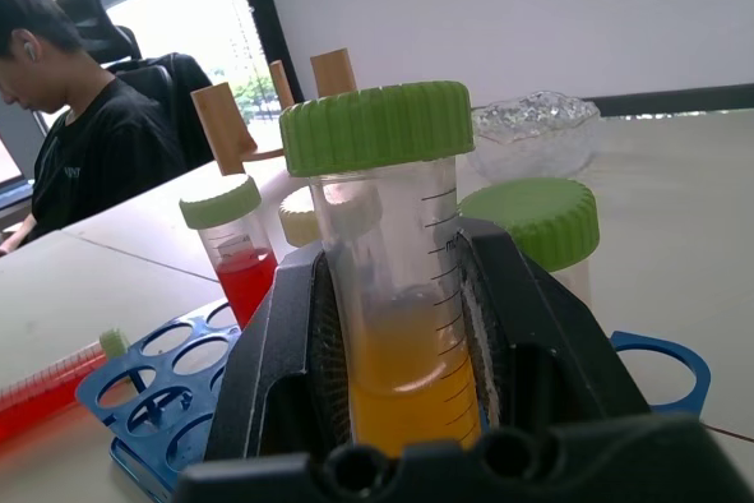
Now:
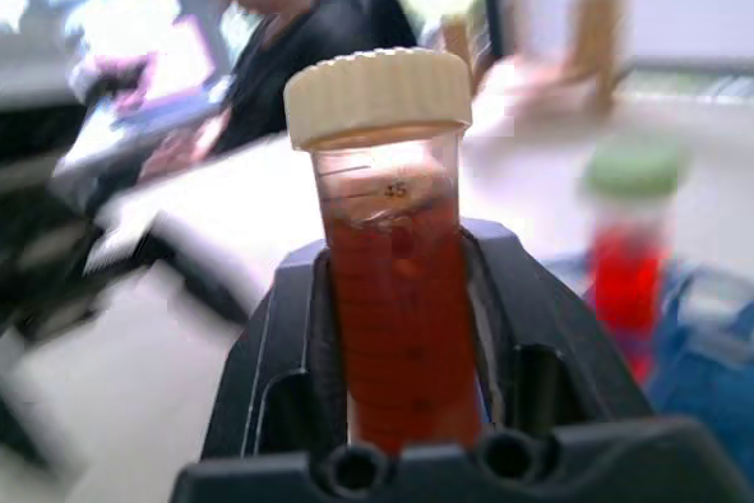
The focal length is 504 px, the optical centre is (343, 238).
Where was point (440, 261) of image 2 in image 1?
moved
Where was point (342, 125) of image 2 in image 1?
moved
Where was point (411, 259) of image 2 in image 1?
moved
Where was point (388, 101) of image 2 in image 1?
moved
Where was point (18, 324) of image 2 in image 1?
out of view
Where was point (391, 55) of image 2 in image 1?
moved
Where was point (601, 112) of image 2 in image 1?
hidden
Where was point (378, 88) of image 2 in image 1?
moved
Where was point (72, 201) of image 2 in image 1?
out of view
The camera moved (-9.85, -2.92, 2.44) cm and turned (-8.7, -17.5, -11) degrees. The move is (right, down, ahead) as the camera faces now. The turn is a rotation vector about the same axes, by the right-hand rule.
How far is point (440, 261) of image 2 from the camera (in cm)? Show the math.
In image 1: it moved, so can't triangulate
Estimated depth ≈ 8.8 cm
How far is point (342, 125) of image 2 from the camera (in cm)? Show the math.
In image 1: it moved, so can't triangulate
Estimated depth ≈ 8.0 cm
